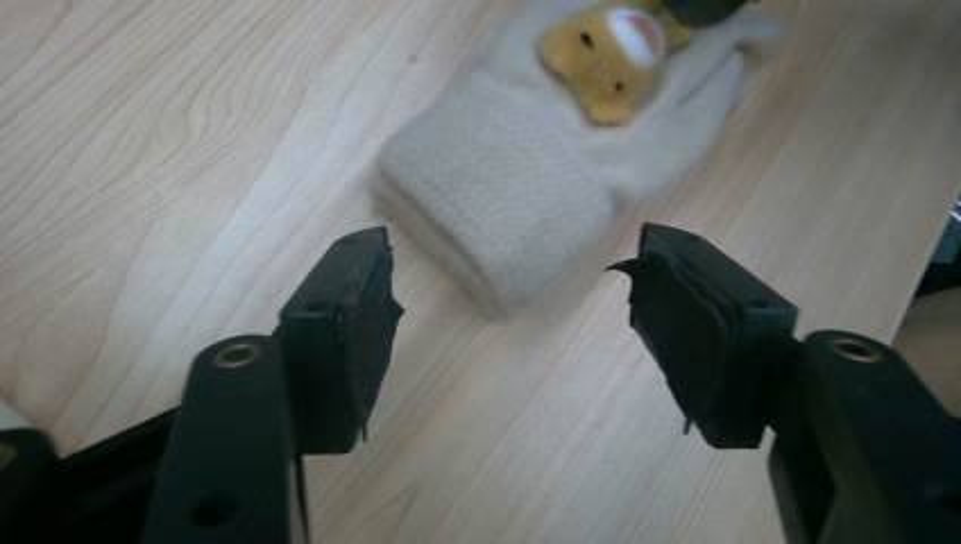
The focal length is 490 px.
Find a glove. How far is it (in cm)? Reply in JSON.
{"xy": [508, 182], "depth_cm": 15.8}
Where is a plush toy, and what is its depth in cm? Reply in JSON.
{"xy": [606, 48], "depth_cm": 15.9}
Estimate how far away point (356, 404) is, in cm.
8.3
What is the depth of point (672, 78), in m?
0.19
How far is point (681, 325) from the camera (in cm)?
8.9
